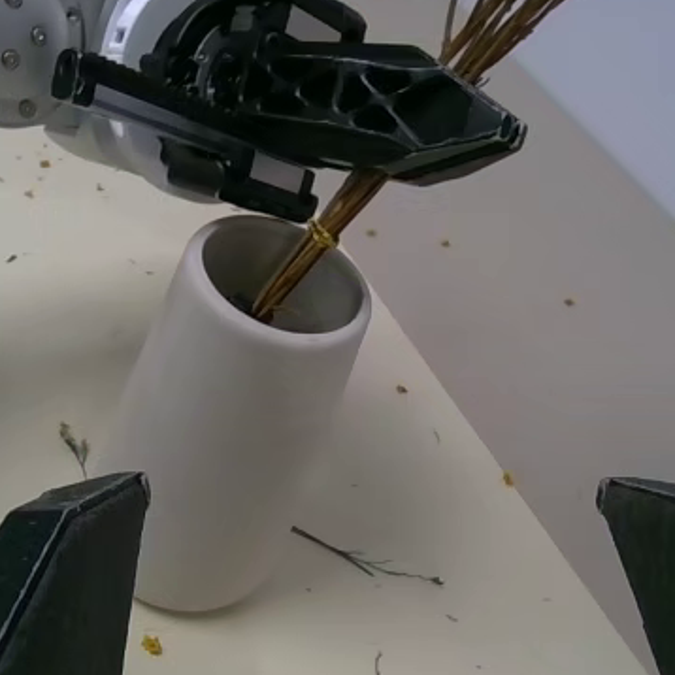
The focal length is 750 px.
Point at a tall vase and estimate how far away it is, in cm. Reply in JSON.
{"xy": [229, 404], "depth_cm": 21.8}
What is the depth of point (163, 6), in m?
0.224
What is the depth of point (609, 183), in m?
0.709
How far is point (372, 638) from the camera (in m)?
0.324
